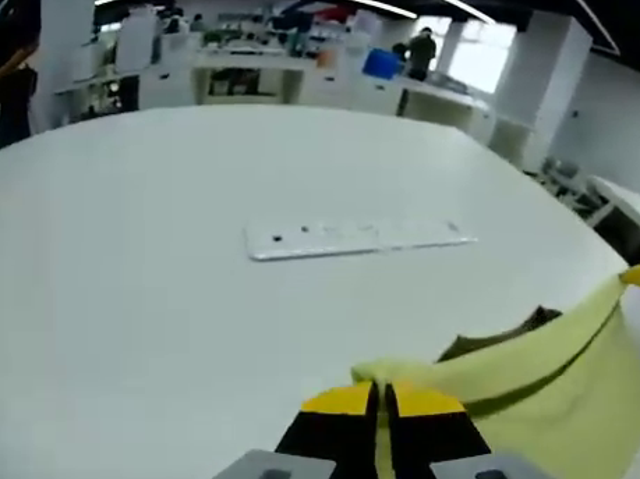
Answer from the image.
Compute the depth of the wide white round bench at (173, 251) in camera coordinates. about 268 millimetres
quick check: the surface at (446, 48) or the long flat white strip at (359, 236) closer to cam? the long flat white strip at (359, 236)
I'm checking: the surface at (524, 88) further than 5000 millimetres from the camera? no
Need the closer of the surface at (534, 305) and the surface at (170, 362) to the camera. the surface at (170, 362)
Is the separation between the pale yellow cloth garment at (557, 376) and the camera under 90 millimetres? no
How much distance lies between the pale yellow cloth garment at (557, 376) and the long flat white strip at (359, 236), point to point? about 249 millimetres
